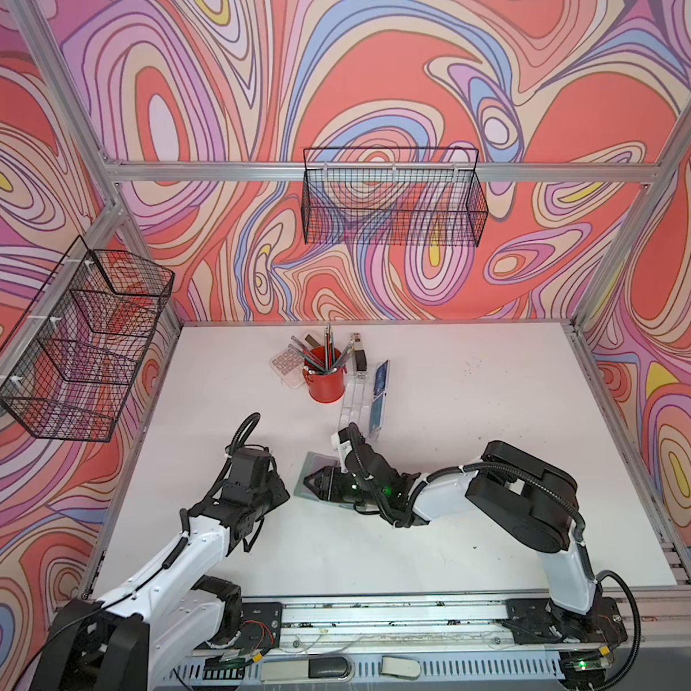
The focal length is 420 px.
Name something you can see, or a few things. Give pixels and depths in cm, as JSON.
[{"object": "red pen cup", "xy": [324, 374], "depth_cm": 100.6}, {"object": "aluminium base rail", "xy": [494, 642], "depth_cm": 73.5}, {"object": "pink calculator", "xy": [288, 363], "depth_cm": 112.2}]
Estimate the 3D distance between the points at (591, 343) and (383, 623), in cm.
96.0
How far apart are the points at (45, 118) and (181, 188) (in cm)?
26.0
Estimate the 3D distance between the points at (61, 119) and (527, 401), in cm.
117.2
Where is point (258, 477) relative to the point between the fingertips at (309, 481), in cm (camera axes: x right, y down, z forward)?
-6.0, -6.0, -19.5
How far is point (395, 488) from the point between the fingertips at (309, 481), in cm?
22.2
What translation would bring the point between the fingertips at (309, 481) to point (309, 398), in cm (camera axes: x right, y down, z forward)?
-2.2, -16.0, 17.9
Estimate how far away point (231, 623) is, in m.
0.66
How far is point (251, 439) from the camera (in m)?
0.78
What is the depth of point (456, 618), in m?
0.77
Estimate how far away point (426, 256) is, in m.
1.13
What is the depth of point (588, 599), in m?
0.62
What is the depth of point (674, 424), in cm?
90.9
